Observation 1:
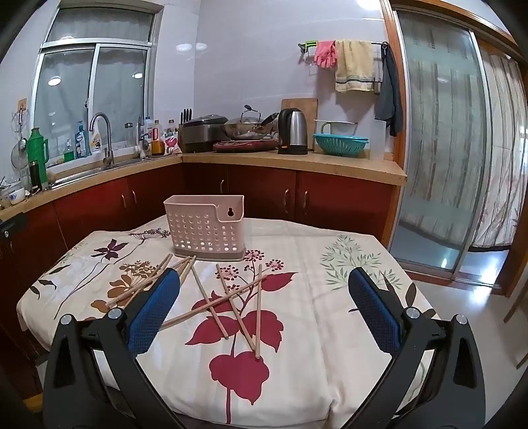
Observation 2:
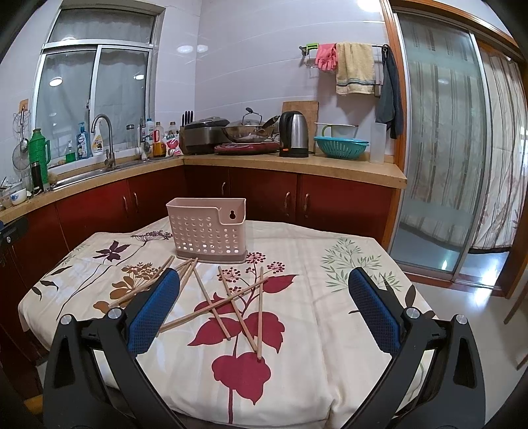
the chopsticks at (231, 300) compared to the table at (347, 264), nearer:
the chopsticks
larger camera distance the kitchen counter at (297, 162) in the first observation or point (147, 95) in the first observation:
point (147, 95) in the first observation
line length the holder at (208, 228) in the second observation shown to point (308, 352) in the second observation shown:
32.5 cm
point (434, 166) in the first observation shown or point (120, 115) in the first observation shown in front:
point (434, 166) in the first observation shown
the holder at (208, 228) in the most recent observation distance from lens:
44.6 cm
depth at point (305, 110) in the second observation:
117.4 cm
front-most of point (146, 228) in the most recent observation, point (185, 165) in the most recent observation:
point (146, 228) in the most recent observation
